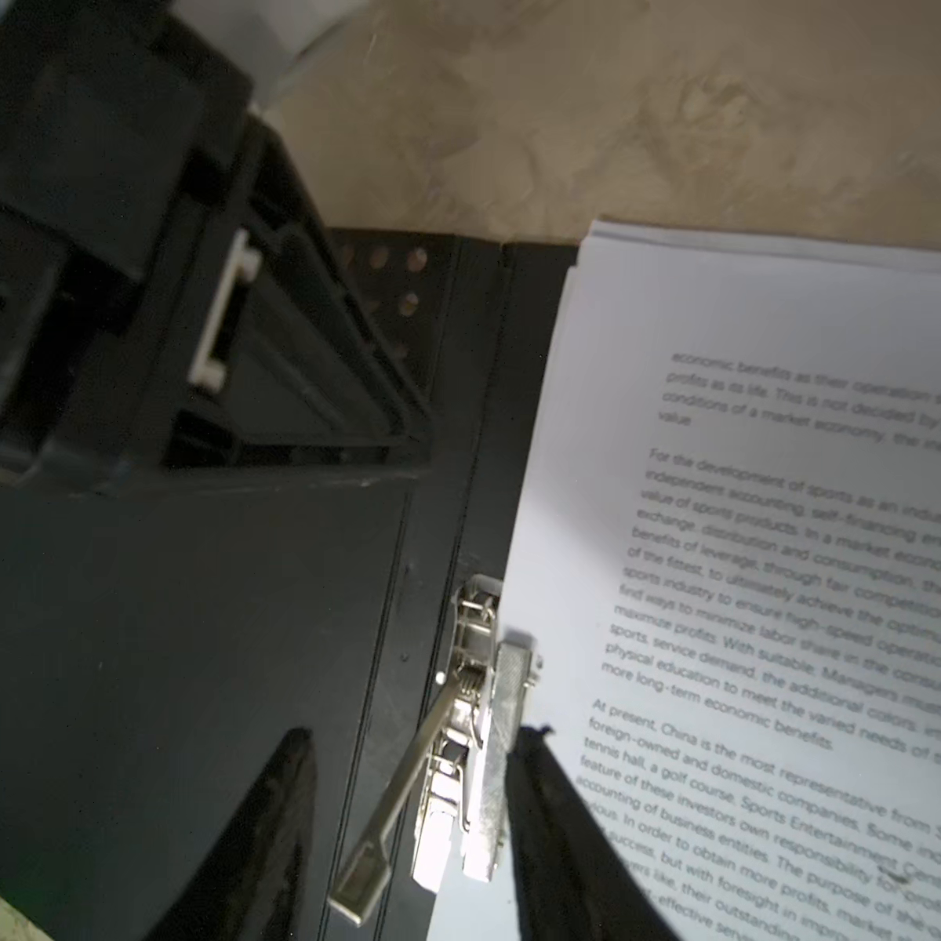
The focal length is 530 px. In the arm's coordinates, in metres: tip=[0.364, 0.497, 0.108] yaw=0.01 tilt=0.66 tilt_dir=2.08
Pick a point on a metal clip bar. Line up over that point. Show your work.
Metal clip bar: pixel (481, 692)
Where the gripper would land: (497, 655)
Offset right in the picture ~ -0.006 m
Offset up in the picture ~ -0.013 m
Picture right, in the arm's axes = (cos(yaw), sin(yaw)) = (cos(0.01), sin(0.01)) = (1.000, 0.010)
Picture up, in the arm's axes = (-sin(yaw), cos(yaw)) = (-0.010, 1.000)
Move = offset right * picture right + offset up * picture up = -0.006 * (1.000, 0.010) + (-0.013) * (-0.010, 1.000) = (-0.006, -0.013) m
Target = tip + move = (0.364, 0.497) + (-0.006, -0.013) = (0.358, 0.484) m
Distance to move = sqrt((-0.006)**2 + (-0.013)**2) = 0.014 m
Lined up already (within 0.02 m)? 0.014 < 0.02, so yes
